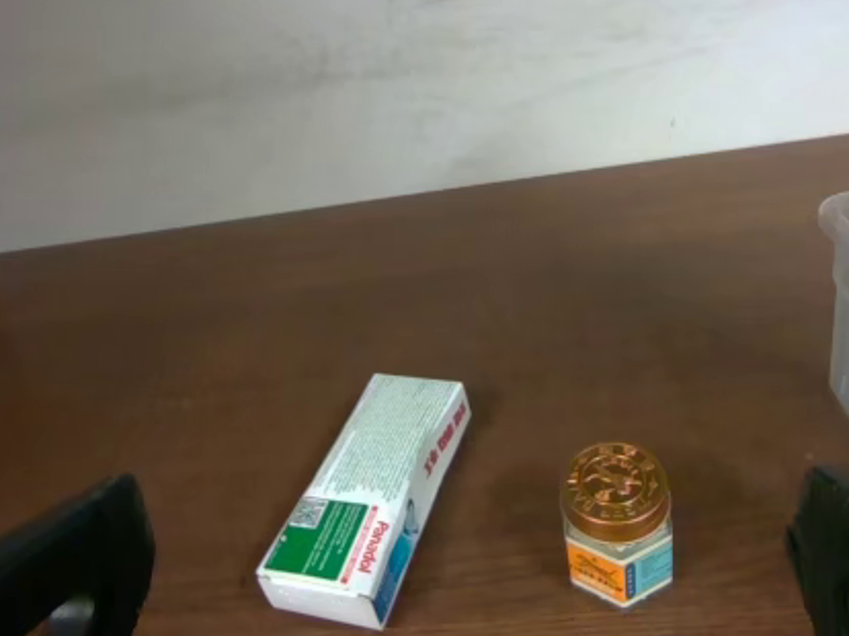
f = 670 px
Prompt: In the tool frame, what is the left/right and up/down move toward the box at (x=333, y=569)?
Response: Left 2.2in, down 5.5in.

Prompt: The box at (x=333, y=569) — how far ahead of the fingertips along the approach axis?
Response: 4.1in.

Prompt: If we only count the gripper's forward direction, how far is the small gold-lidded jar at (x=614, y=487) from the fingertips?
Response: 4.3in.

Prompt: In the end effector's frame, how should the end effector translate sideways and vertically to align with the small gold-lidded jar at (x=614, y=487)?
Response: Right 1.9in, down 4.1in.

